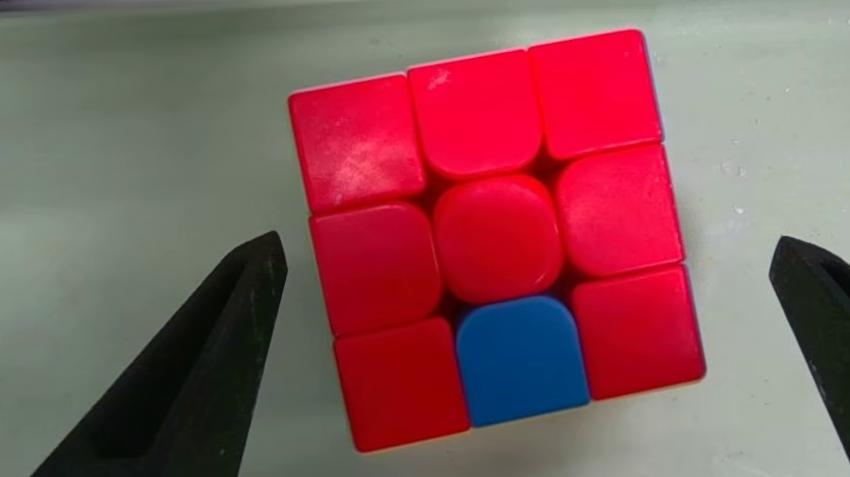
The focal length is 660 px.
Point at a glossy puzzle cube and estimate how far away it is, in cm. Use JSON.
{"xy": [495, 224], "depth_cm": 9.9}
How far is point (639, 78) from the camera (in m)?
0.100
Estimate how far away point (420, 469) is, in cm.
15.5
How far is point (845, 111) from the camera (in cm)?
16.0
